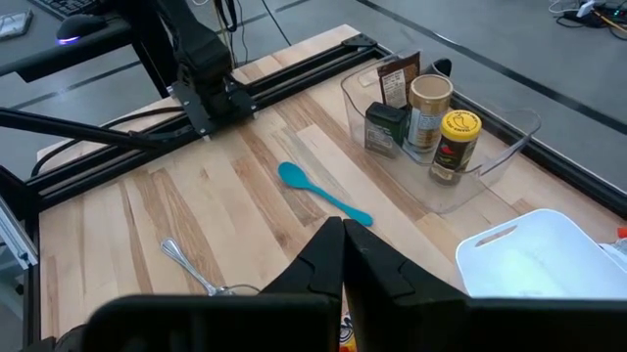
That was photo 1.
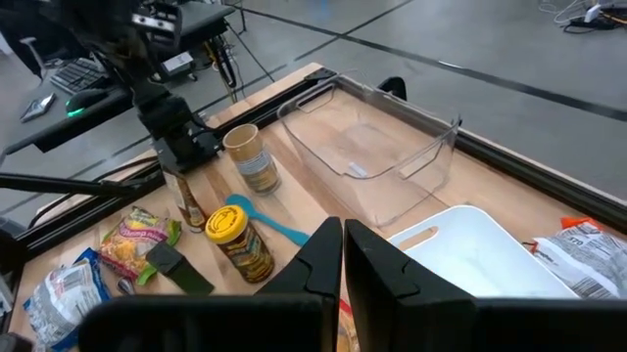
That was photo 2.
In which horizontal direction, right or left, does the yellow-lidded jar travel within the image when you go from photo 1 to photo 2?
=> left
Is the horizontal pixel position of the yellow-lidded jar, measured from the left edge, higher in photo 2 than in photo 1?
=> no
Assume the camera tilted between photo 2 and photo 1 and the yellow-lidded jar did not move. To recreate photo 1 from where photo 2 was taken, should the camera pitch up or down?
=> down
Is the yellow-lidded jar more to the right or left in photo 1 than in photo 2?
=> right
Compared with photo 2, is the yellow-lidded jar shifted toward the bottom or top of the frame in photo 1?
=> top
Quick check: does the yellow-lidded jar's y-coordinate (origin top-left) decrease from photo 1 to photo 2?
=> no
